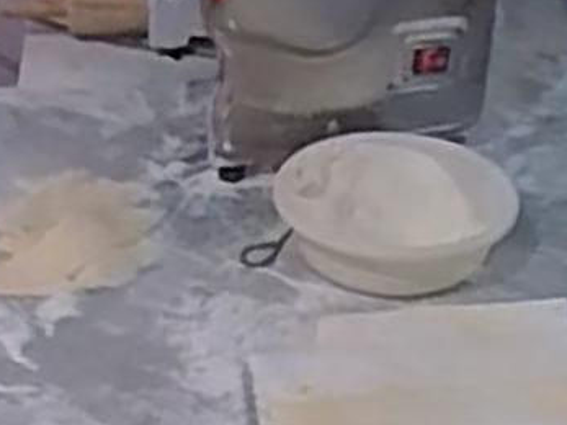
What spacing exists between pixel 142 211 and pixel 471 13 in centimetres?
34.1

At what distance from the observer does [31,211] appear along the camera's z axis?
1.12 meters

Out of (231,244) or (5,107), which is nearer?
(231,244)

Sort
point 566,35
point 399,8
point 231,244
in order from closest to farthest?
point 231,244
point 399,8
point 566,35

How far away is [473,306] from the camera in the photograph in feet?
3.35

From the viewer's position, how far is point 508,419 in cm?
87.9

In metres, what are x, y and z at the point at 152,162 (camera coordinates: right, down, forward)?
(-0.123, -0.047, 1.209)

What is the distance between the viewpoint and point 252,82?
1.17 meters

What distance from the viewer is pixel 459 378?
0.92m

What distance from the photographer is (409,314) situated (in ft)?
3.31

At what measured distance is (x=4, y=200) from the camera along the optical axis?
114.2 cm

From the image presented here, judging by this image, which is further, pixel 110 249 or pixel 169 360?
pixel 110 249

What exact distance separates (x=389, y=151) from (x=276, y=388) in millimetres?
315

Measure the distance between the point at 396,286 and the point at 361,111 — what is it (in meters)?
0.21

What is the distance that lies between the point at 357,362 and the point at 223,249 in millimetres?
204

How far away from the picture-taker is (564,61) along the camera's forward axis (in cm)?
150.5

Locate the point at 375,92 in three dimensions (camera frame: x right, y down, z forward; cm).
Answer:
(8.4, -11.1, 118.9)

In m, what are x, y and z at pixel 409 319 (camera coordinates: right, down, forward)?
(0.097, 0.082, 0.999)

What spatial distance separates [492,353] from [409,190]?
24.6cm

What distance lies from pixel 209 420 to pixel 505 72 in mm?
628

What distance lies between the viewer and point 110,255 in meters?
1.07

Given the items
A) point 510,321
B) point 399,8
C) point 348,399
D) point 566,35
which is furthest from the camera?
point 566,35

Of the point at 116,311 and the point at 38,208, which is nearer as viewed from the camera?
the point at 116,311
